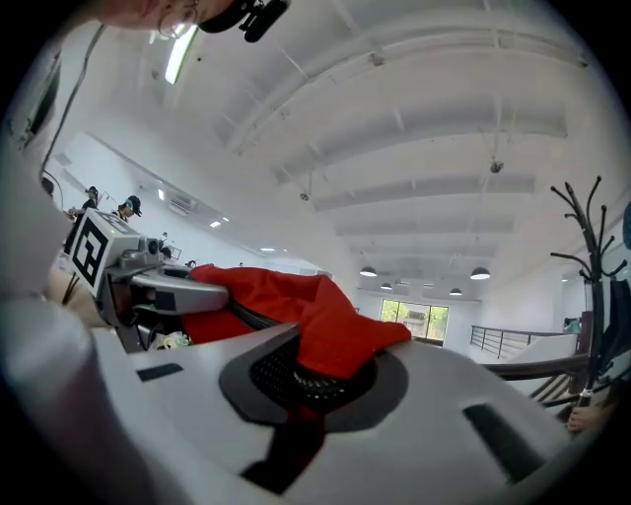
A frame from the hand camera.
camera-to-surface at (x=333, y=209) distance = 14.3 feet
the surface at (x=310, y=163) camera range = 9.4 feet
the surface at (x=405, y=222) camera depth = 13.3 feet
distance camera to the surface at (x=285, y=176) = 11.0 feet
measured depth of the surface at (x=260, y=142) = 8.1 feet
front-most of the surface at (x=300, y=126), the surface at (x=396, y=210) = the surface at (x=300, y=126)
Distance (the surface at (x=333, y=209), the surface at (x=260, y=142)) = 8.7 feet
